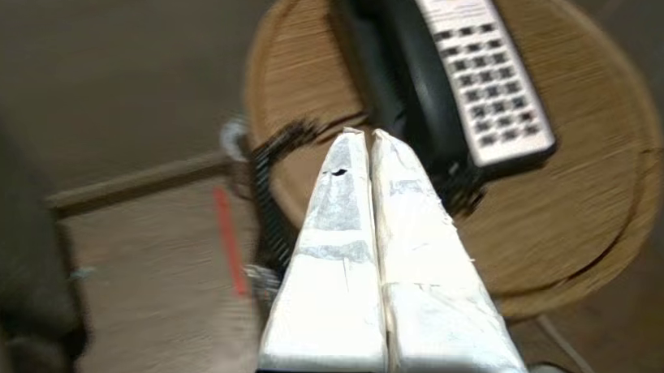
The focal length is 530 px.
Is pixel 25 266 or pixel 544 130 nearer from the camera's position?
pixel 544 130

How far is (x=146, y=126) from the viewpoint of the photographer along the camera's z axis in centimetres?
86.4

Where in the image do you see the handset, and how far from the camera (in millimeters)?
[414,70], 421 millimeters

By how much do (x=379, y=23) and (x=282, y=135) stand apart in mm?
129

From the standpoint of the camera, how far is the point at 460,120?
0.421 m

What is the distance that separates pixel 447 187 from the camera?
41.7cm

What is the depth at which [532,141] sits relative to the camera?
1.477 feet

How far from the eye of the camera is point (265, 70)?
0.467 meters

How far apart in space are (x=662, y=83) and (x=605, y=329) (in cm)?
49.4

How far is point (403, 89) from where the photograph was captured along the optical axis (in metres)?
0.429

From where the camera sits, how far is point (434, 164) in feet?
1.359

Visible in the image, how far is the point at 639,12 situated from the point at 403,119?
33.28 inches

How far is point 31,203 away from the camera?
70.0cm

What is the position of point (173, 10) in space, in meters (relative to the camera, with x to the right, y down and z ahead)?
(-0.203, -0.224, 0.661)

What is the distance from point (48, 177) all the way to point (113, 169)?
10.7 cm

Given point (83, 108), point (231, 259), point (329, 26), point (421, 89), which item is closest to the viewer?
point (421, 89)

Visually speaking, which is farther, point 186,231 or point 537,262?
point 186,231

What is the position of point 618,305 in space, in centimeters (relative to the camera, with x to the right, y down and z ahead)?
(58.6, 24.3, 109.5)
